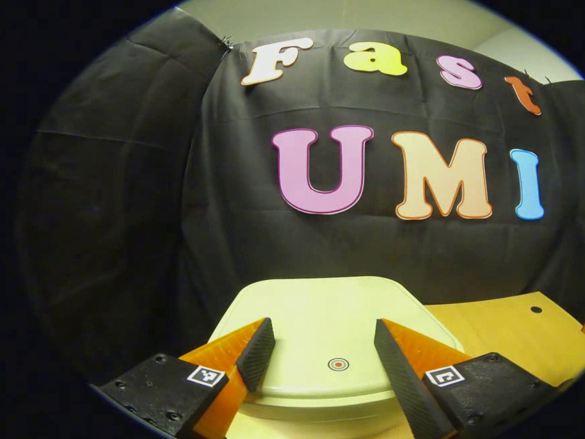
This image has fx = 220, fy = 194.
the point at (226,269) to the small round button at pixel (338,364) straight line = 720 millimetres
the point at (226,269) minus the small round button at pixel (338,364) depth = 656 millimetres
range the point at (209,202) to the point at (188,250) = 213 millimetres
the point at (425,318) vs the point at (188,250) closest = the point at (425,318)
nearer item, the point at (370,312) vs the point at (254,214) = the point at (370,312)
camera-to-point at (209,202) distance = 734 millimetres
